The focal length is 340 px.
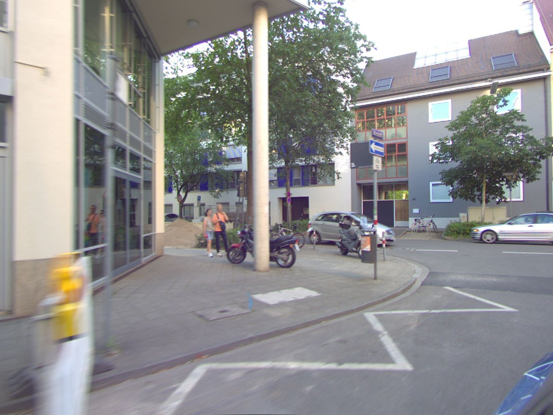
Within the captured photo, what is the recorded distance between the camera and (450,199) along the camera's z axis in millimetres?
25707

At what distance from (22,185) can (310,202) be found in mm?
26769

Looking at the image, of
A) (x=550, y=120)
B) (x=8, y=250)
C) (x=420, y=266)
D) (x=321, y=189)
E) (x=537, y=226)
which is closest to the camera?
(x=8, y=250)

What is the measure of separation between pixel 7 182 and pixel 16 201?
34cm

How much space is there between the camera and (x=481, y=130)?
20933 mm

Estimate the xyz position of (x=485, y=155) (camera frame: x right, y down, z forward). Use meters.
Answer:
(10.58, -2.53, 17.97)

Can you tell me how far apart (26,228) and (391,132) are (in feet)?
88.1

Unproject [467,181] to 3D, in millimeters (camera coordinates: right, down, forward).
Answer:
(10954, -1473, 20292)

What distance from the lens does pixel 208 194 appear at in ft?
119

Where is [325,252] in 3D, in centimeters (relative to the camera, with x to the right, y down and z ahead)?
(186, 165, 1325)

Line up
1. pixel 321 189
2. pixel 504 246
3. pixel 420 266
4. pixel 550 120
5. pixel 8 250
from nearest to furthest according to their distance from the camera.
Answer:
pixel 8 250 < pixel 420 266 < pixel 504 246 < pixel 550 120 < pixel 321 189

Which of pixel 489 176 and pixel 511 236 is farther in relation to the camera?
pixel 489 176

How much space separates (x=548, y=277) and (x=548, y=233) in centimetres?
971

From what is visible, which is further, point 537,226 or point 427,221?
point 427,221

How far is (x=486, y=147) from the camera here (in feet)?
57.0

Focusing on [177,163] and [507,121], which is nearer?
[507,121]

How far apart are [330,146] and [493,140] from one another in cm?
946

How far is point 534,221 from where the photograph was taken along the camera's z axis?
15.9m

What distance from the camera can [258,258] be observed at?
28.1 ft

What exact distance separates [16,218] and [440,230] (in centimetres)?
2433

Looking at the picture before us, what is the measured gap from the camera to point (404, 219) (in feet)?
95.4

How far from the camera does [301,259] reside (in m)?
11.0

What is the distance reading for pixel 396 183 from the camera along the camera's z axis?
105ft
